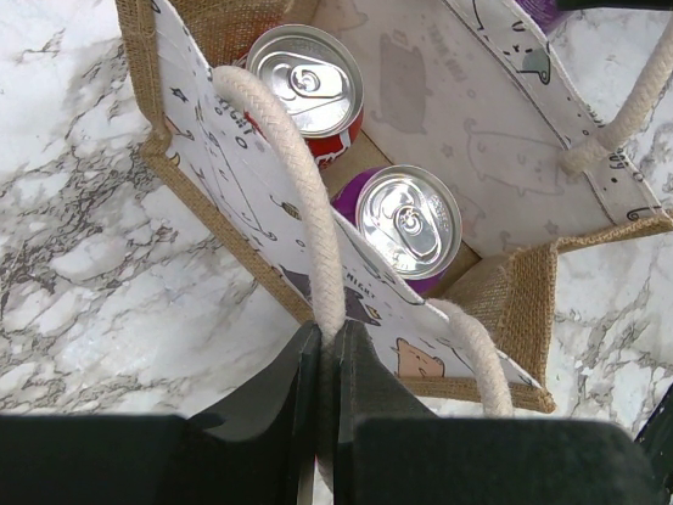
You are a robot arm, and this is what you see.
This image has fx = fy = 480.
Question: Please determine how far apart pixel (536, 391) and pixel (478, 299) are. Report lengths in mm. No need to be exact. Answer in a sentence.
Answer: The direct distance between pixel (536, 391) and pixel (478, 299) works out to 62 mm.

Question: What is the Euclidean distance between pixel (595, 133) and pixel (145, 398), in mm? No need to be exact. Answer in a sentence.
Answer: Measured point to point, pixel (595, 133) and pixel (145, 398) are 275 mm apart.

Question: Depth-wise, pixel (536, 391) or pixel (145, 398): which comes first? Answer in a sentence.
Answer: Looking at pixel (536, 391) and pixel (145, 398), what sits nearer the lens is pixel (536, 391).

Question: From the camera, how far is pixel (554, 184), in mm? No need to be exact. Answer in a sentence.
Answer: From the lens, pixel (554, 184) is about 256 mm away.

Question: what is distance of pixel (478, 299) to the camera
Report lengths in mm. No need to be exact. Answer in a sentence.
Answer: Pixel (478, 299) appears at a camera distance of 231 mm.

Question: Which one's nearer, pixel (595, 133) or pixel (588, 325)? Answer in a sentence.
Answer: Looking at pixel (595, 133) and pixel (588, 325), the camera sits closer to pixel (595, 133).

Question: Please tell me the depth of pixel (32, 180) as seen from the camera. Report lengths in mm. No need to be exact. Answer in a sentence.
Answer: The camera is separated from pixel (32, 180) by 278 mm.

